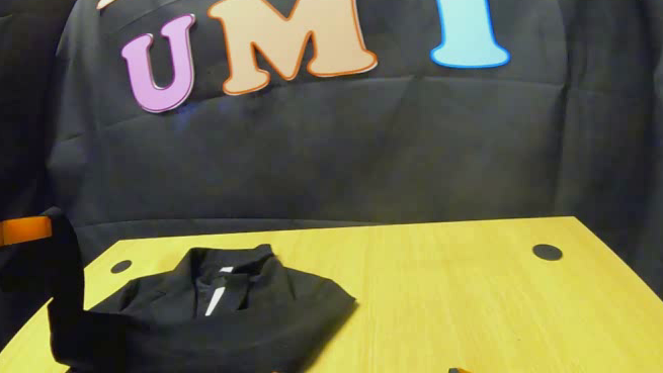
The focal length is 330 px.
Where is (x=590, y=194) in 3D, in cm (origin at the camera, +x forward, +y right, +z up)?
(62.4, 60.5, 2.3)

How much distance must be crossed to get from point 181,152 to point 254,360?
72.8 centimetres

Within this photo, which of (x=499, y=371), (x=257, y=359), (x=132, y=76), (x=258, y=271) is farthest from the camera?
(x=132, y=76)

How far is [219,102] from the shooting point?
2.625ft

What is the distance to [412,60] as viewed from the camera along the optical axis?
0.666 meters

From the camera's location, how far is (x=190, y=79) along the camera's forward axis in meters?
0.797

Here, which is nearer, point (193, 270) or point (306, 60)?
point (193, 270)

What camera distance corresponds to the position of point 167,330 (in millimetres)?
374

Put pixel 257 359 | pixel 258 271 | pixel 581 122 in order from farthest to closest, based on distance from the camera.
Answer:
1. pixel 581 122
2. pixel 258 271
3. pixel 257 359

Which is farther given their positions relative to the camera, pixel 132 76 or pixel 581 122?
pixel 132 76

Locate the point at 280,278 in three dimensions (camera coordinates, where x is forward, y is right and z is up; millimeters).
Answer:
(475, -77, -151)

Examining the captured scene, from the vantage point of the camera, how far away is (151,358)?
309 mm

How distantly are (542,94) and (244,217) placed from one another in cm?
80.0

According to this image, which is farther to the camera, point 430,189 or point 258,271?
point 430,189

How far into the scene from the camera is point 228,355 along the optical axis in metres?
0.308

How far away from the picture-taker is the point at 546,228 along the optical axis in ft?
1.820

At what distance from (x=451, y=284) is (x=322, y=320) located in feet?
0.634

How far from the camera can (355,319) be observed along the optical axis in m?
0.378

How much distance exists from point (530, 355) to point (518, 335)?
0.037 metres

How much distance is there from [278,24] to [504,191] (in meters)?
0.672

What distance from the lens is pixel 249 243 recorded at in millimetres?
661

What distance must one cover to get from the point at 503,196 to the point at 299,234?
0.461m

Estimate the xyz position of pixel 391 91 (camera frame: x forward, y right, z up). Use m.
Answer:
(0.698, 0.122, 0.241)
